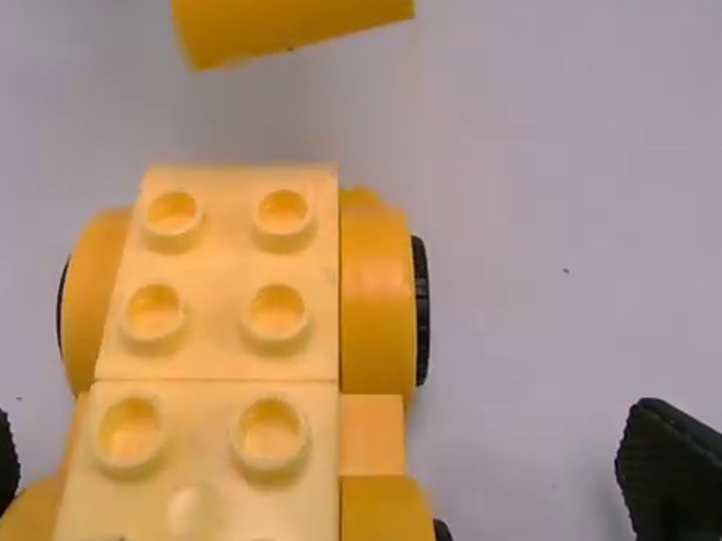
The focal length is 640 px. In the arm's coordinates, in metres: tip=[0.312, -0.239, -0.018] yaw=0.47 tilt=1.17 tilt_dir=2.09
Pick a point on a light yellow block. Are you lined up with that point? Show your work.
Light yellow block: pixel (227, 282)
Where the gripper would land if it went straight down: (318, 439)
Error right in the picture ≈ -0.011 m
Error up in the picture ≈ 0.016 m
Picture right, in the arm's axes = (cos(yaw), sin(yaw)) = (cos(0.47), sin(0.47)) = (0.892, 0.453)
Picture up, in the arm's axes = (-sin(yaw), cos(yaw)) = (-0.453, 0.892)
Move = error right × picture right + error up × picture up = -0.011 × (0.892, 0.453) + 0.016 × (-0.453, 0.892) = (-0.017, 0.009) m
New position = tip + move = (0.312, -0.239) + (-0.017, 0.009) = (0.295, -0.230) m
Distance to move = √((-0.017)² + 0.009²) = 0.019 m
Lined up (within 0.02 m)? 0.019 < 0.02, so yes
